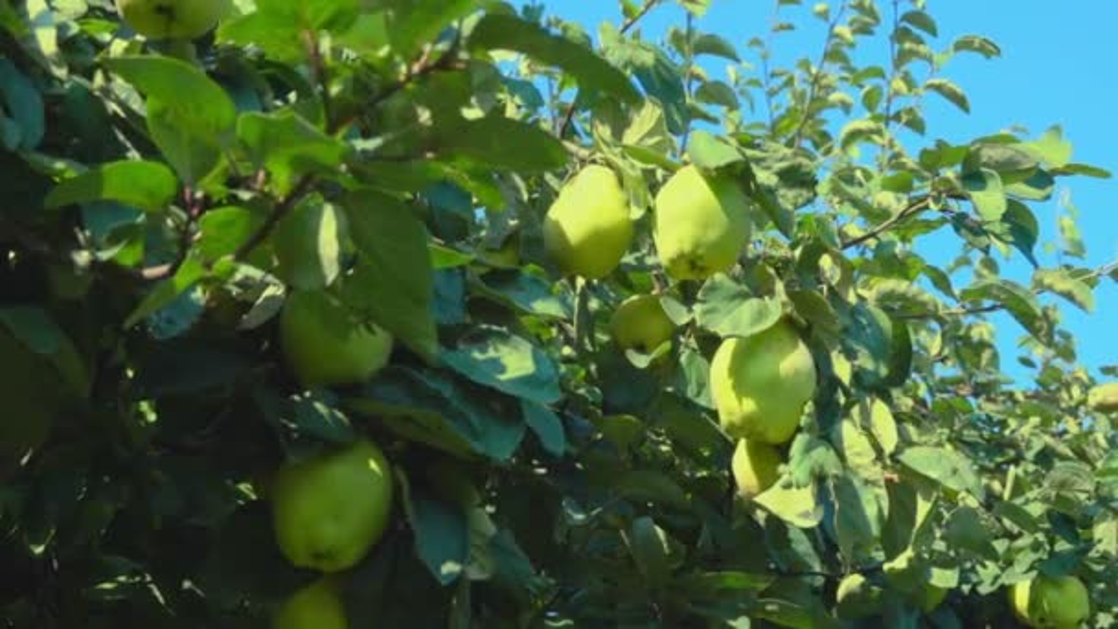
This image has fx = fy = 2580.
Give the true size of the green leaf near (x=442, y=412) along its longest axis.
A. 0.4ft
B. 0.3ft
C. 0.5ft

A

What's the depth to the ripe pear near (x=331, y=506)?
A. 5.2ft
B. 7.9ft
C. 3.4ft

A

What is the longest dimension of the dark green leaf near (x=552, y=54)? (Unit: feet)

0.3ft.

i wonder if the ripe pear near (x=331, y=506) is wider than 0.1ft
A. No
B. Yes

B

Quick one: depth of the dark green leaf near (x=552, y=54)?
A. 20.9ft
B. 4.5ft
C. 9.7ft
D. 2.1ft

B

